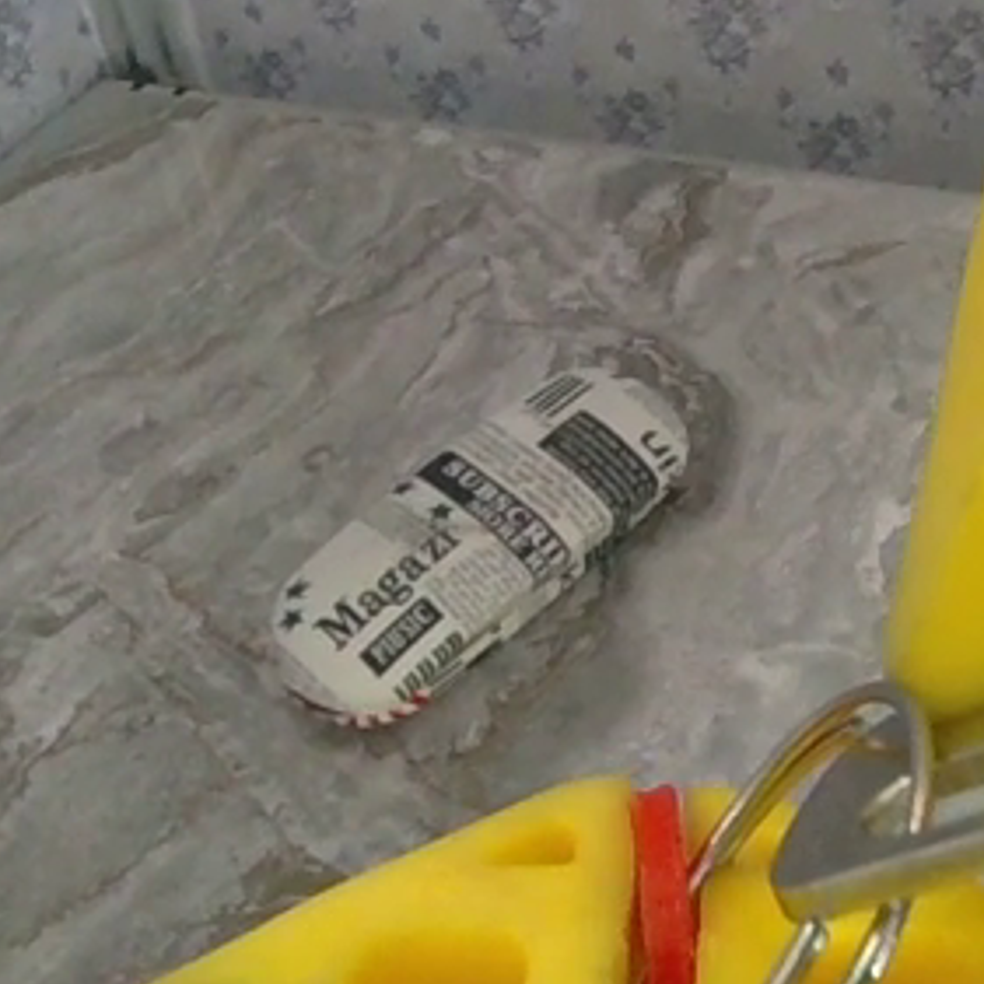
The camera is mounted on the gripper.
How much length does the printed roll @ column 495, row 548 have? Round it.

16 centimetres.

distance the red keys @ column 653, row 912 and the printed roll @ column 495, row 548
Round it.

37 centimetres.

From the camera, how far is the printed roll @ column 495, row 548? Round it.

44 centimetres.

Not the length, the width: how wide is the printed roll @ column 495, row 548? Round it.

6 centimetres.

